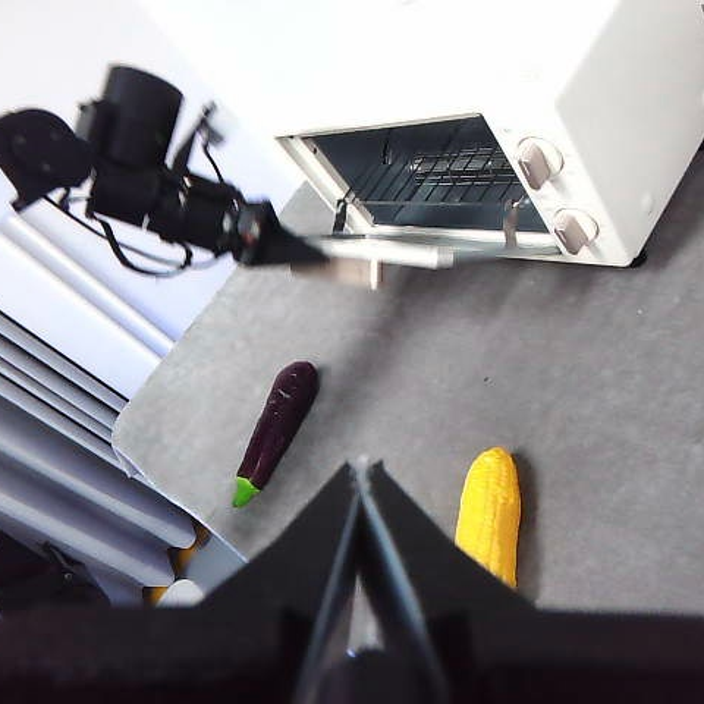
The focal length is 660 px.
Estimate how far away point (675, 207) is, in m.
0.597
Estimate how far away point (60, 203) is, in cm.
49.4
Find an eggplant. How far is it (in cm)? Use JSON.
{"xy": [272, 427], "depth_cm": 68.3}
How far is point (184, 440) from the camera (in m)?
0.823
